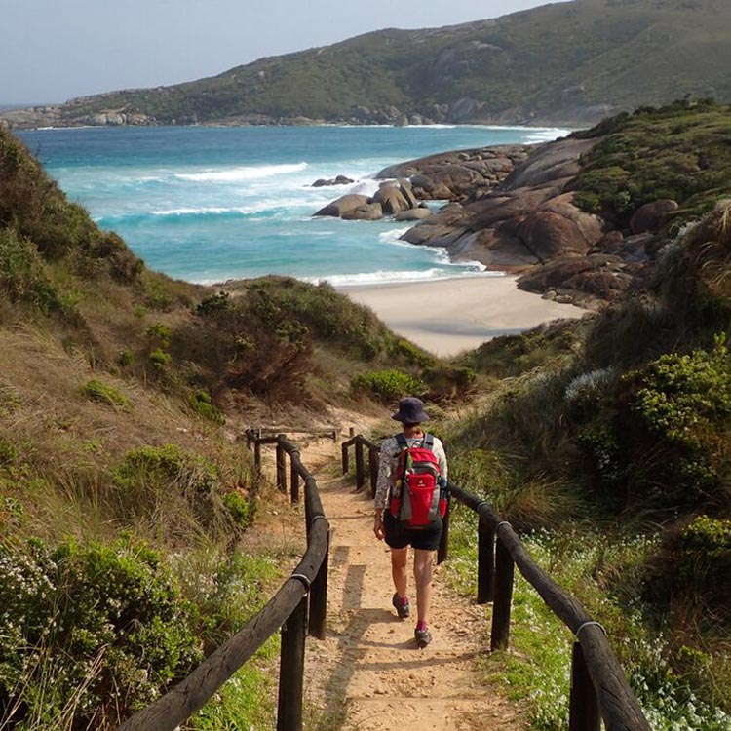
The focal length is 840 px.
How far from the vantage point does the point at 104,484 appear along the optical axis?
22.9 ft

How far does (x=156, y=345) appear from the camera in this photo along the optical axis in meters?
15.7

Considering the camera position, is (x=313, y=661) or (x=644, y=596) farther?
(x=644, y=596)

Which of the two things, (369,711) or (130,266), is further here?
(130,266)

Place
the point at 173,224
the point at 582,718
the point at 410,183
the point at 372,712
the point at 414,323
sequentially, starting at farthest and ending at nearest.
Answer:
the point at 410,183 → the point at 173,224 → the point at 414,323 → the point at 372,712 → the point at 582,718

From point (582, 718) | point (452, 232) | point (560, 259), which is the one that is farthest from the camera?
point (452, 232)

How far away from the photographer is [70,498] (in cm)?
632

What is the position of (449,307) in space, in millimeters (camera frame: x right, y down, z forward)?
(3216, -2212, 32156)

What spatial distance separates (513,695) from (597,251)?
36250mm

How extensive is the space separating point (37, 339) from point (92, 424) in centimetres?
350

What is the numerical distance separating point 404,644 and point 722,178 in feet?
139

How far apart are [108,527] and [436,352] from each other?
20944 millimetres

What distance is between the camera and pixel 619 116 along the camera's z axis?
6322 cm

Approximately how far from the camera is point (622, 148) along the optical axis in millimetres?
52781

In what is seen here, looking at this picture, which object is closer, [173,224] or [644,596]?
[644,596]

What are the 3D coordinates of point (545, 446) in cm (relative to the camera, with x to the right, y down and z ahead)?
(212, 96, 995)

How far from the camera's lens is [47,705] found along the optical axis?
11.5 ft

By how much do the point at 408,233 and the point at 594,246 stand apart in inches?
520

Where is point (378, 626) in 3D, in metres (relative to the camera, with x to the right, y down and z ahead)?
(0.09, 1.88, 6.08)

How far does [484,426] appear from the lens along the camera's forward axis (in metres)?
11.6

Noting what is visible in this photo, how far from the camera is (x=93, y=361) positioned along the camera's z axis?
12898 millimetres

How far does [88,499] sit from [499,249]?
37015 mm

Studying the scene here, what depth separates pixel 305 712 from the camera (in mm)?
4461
